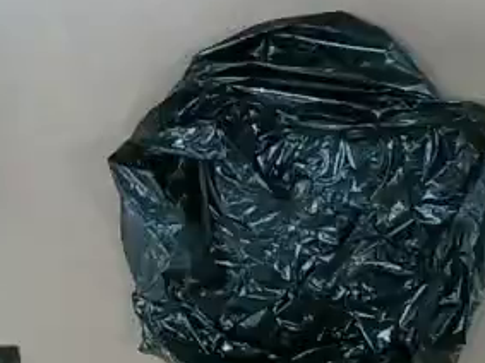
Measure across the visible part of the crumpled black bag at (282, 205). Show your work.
Physical size ≈ 33.3 cm
Edge pixels: (155, 106), (464, 346)
Size in the image = √((464 − 155)² + (346 − 106)²) = 391 px
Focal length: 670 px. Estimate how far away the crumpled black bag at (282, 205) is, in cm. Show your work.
Distance = focal length × physical size / size in the image = 670 × 33.3 / 391 = 57.1 cm
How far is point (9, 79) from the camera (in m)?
0.588
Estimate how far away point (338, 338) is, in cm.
61.9
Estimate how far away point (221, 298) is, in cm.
61.9
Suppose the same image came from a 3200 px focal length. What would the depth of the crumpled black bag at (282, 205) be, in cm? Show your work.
Distance = focal length × physical size / size in the image = 3200 × 33.3 / 391 = 272.5 cm
